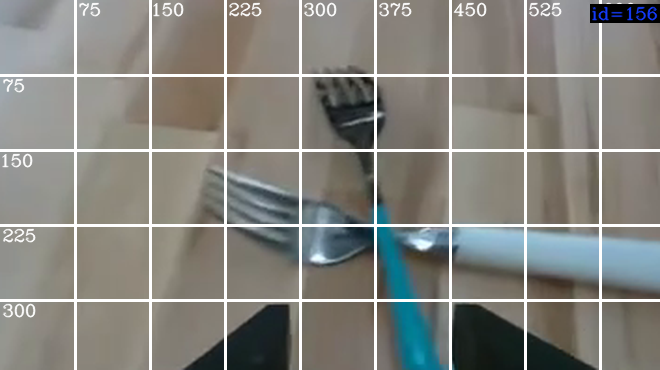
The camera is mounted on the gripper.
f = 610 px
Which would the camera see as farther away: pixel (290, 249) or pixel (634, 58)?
I think pixel (634, 58).
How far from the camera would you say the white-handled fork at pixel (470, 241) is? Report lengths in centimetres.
About 20.2 cm from the camera.
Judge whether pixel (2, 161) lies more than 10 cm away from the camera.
Yes.
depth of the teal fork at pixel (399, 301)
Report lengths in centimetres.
19.0 cm or so.
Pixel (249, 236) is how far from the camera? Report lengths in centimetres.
Roughly 20.9 cm.
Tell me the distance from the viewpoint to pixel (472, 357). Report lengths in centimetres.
Roughly 9.3 cm from the viewpoint.
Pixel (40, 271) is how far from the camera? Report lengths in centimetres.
Around 19.8 cm.
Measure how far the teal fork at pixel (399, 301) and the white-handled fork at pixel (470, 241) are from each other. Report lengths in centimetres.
Looks like 3.3 cm.
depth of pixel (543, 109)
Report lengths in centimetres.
The depth is 24.8 cm.
